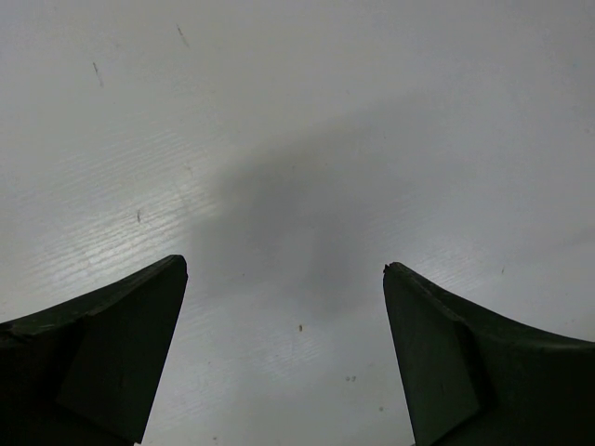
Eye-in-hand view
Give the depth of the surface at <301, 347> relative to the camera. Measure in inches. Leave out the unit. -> 11.6
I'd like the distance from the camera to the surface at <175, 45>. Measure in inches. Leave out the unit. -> 10.2
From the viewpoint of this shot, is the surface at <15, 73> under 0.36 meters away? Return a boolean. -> True
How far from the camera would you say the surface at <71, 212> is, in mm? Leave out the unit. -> 255
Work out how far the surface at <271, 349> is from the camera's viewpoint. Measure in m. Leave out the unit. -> 0.289
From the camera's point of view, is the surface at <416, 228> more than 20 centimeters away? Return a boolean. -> True
